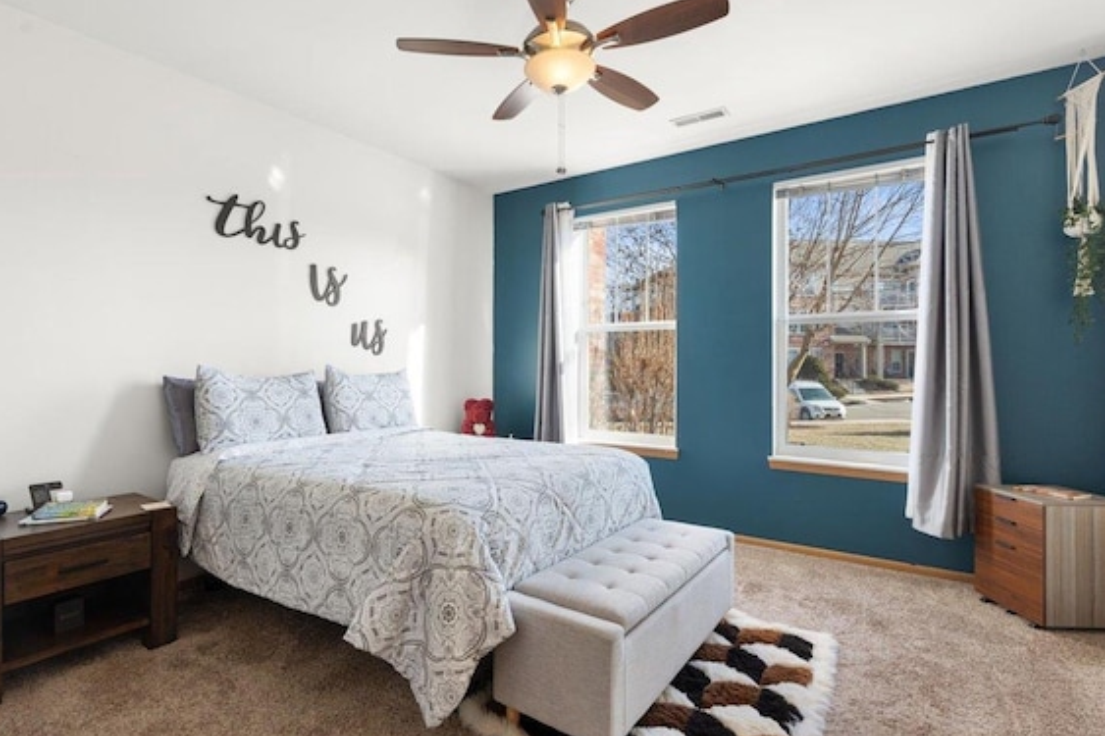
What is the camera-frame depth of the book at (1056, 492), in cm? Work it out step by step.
Opposite edges: (1011, 485), (1090, 499)
True size parallel to the image plane ~ 38.3 cm
Size in pixels = sqrt((1090 - 1011)**2 + (499 - 485)**2) = 80 px
Focal length ~ 560 px
Depth = focal length * true size / size in pixels = 560 * 38.3 / 80 = 268.1 cm
